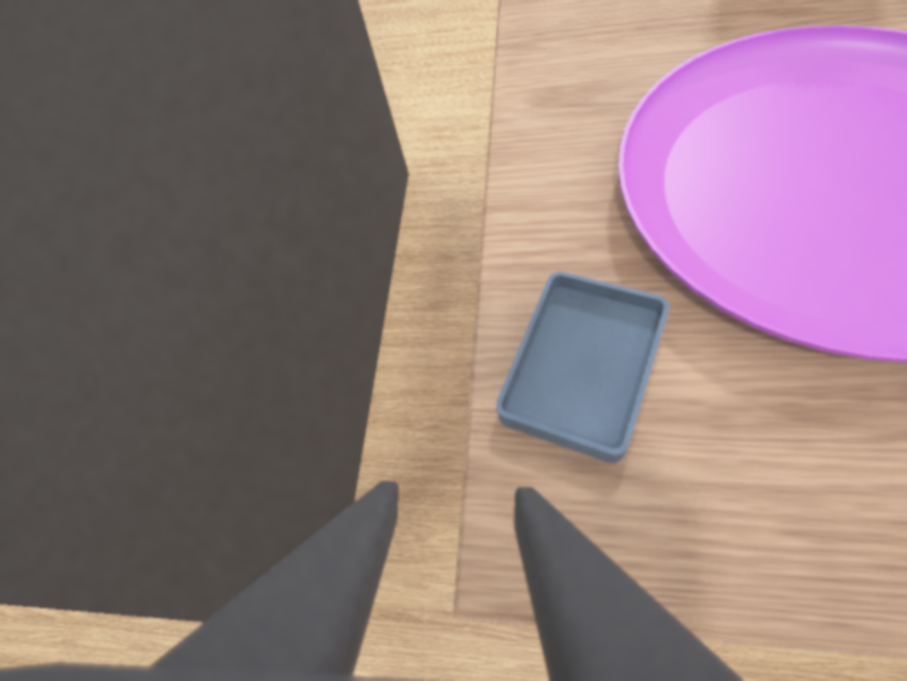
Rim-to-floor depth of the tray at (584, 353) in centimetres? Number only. 0.8
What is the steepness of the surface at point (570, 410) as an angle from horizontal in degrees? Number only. 0
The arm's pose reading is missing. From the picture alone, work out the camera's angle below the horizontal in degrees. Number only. 59
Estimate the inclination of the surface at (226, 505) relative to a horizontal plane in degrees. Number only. 90
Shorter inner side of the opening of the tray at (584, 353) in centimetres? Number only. 4.3
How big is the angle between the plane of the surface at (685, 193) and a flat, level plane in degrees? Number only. 0
